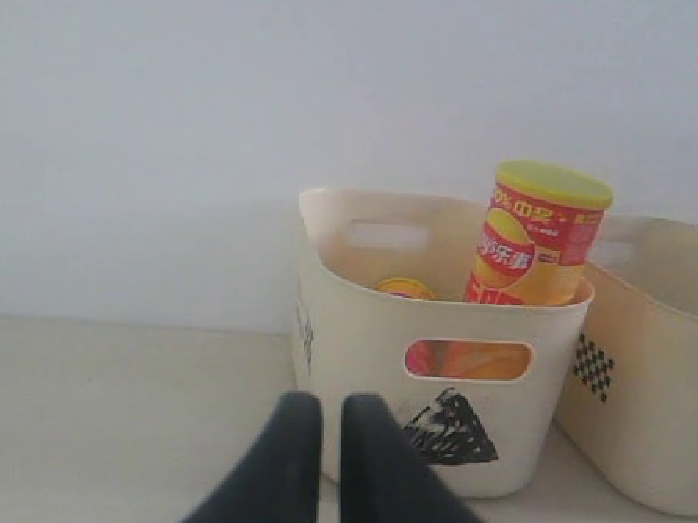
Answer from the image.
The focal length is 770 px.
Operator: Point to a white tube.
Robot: Not in the image.
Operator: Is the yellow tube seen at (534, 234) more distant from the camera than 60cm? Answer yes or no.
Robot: No.
